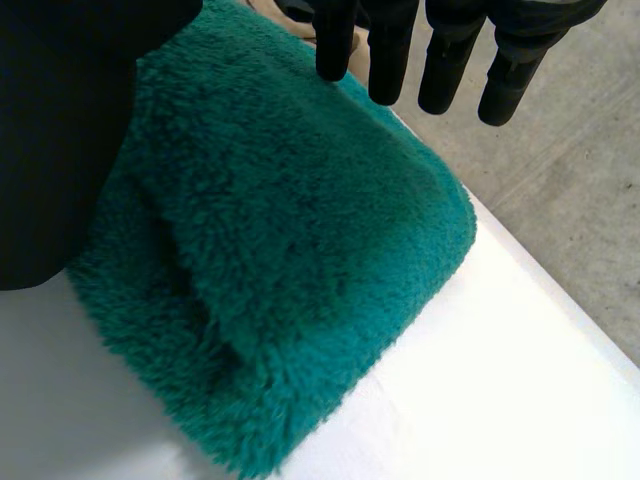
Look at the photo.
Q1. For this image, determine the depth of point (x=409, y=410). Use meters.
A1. 0.142 m

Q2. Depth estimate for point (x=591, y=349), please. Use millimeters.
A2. 397 mm

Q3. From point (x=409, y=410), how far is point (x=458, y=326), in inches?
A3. 3.3 in

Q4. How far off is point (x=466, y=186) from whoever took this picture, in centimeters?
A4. 65.2 cm

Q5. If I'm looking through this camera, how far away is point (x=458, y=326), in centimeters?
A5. 21.3 cm

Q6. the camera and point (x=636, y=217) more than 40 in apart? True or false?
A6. false

